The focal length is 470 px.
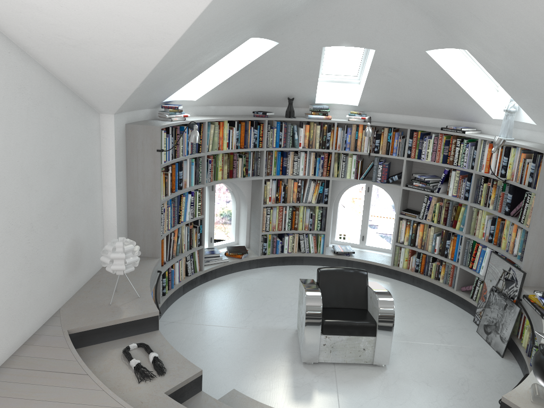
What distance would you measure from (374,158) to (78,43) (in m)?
4.46

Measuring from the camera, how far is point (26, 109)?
3120 mm

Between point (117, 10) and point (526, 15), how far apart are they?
2356mm

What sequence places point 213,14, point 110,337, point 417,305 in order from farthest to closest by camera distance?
1. point 417,305
2. point 110,337
3. point 213,14

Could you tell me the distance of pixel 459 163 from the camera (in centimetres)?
557

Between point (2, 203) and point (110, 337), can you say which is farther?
point (110, 337)

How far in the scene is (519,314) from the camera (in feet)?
15.5

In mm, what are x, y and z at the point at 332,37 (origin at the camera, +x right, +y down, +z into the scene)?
(638, -1613, 4984)

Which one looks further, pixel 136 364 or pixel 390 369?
pixel 390 369

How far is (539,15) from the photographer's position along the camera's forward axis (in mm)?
2689

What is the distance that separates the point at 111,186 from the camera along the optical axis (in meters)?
4.44

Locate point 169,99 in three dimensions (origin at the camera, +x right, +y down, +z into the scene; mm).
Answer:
(-1112, -987, 5120)

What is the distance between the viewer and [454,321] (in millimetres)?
5332

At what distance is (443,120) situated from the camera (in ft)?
19.6

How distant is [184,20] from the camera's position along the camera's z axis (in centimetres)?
251

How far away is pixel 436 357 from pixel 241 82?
3611 mm

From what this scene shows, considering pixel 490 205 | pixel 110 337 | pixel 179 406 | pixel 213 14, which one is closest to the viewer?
pixel 213 14

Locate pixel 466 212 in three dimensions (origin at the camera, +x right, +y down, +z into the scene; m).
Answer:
(2.27, 0.26, 5.50)

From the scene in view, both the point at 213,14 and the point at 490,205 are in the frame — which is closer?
the point at 213,14

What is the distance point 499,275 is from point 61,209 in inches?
170

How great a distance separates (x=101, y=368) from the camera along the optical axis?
3.33 m

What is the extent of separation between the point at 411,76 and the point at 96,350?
425cm

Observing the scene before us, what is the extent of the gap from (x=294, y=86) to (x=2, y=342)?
4174 mm
